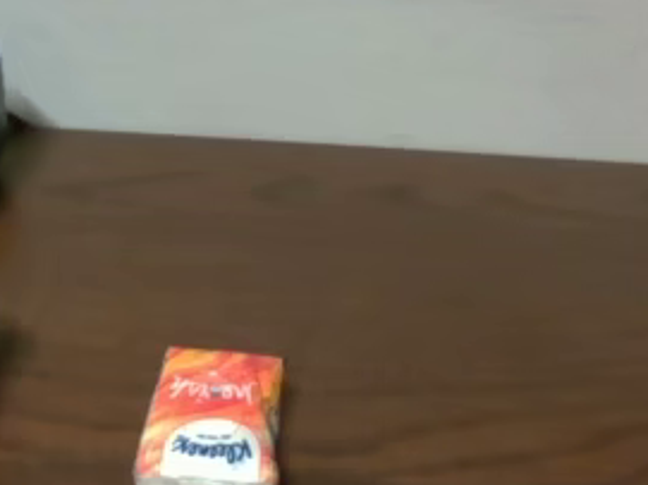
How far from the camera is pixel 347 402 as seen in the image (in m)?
0.36

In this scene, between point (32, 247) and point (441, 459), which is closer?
point (441, 459)

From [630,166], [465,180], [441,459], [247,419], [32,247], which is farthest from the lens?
[630,166]

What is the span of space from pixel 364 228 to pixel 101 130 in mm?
237

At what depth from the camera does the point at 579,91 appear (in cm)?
60.7

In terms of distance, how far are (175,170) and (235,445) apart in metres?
0.31

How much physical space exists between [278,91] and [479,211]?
0.577 ft

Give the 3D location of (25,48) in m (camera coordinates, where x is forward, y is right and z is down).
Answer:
(0.562, -0.224, -0.145)

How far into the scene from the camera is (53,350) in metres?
0.37

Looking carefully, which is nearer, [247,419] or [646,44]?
[247,419]

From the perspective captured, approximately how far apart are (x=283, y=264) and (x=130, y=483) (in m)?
0.18

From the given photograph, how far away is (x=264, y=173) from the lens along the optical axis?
565mm

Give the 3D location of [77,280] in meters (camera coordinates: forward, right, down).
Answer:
(0.424, -0.139, 0.021)

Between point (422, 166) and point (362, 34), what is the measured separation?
0.354 feet

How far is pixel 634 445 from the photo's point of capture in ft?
1.17

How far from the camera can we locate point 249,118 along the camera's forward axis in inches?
23.68

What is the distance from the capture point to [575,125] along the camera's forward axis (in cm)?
62.2

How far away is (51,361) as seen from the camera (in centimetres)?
36.3

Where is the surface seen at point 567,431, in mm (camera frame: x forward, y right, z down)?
(361, 109, 85)

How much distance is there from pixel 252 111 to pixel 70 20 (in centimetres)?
15.0

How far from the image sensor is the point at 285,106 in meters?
0.60

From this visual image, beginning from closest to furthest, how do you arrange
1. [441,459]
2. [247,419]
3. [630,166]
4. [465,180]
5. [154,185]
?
[247,419]
[441,459]
[154,185]
[465,180]
[630,166]

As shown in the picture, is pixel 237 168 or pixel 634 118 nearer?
pixel 237 168
